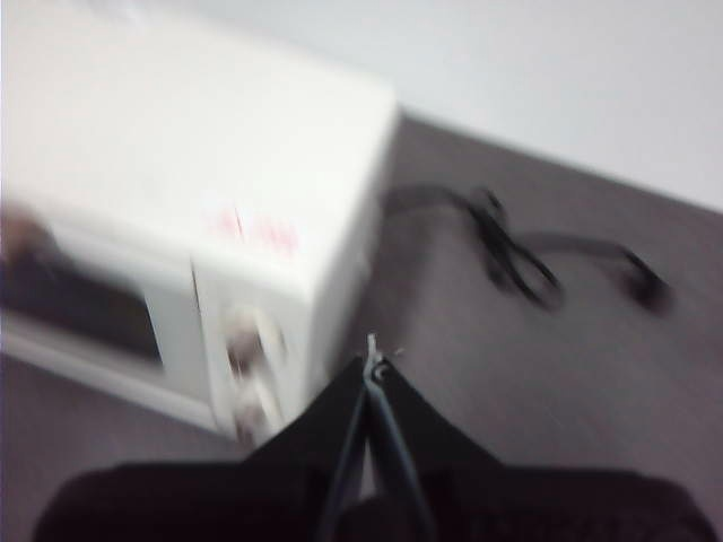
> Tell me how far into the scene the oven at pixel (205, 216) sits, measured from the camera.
Around 0.264 meters.
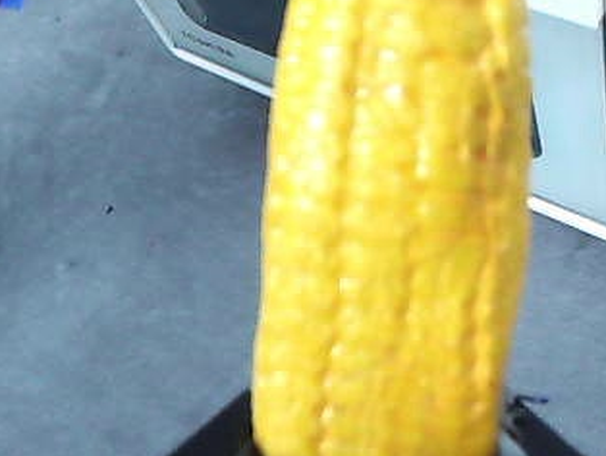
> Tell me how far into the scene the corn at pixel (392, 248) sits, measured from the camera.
Around 0.100 meters.
